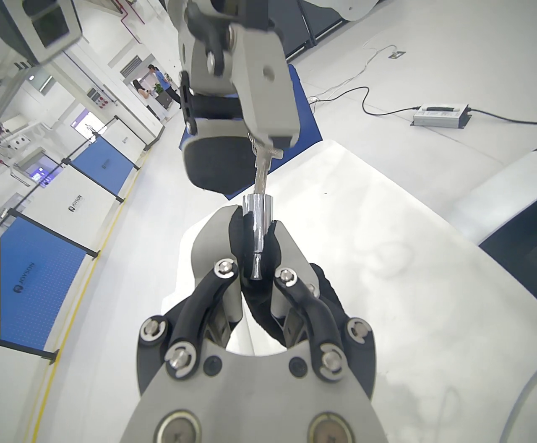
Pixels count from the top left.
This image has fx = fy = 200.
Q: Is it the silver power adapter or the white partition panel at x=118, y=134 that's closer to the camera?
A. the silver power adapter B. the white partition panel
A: A
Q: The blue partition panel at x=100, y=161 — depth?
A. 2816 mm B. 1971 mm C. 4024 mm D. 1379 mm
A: C
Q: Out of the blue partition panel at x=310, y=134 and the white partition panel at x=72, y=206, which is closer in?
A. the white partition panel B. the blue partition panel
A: B
